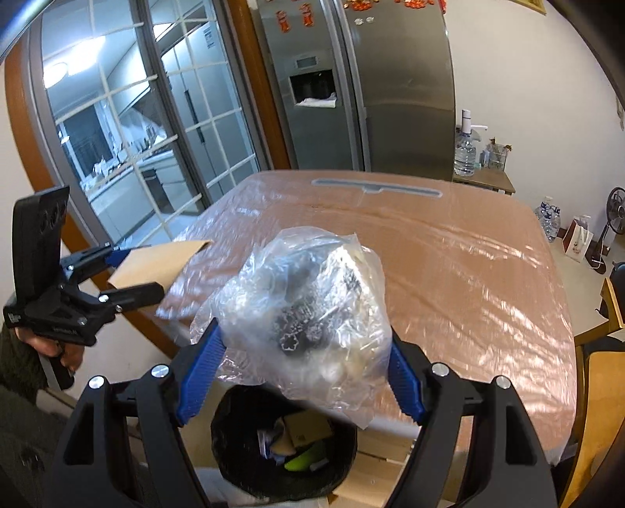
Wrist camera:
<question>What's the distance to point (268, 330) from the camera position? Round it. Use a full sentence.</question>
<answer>The distance between the camera and point (268, 330) comes out to 0.09 m.</answer>
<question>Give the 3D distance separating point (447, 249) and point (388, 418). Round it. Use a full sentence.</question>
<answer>A straight line from point (447, 249) to point (388, 418) would be 0.23 m long.</answer>
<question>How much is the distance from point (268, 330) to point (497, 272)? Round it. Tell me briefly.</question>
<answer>distance from point (268, 330) to point (497, 272) is roughly 0.30 m</answer>
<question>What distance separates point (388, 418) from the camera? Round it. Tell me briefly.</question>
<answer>The distance between the lens and point (388, 418) is 0.15 m.</answer>
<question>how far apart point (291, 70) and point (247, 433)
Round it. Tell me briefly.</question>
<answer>The 3D distance between point (291, 70) and point (247, 433) comes to 1.42 m.</answer>
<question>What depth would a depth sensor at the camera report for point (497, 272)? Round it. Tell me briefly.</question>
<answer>The depth of point (497, 272) is 0.23 m.</answer>
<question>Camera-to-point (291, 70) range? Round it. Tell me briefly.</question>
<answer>Point (291, 70) lies at roughly 0.93 m from the camera.</answer>
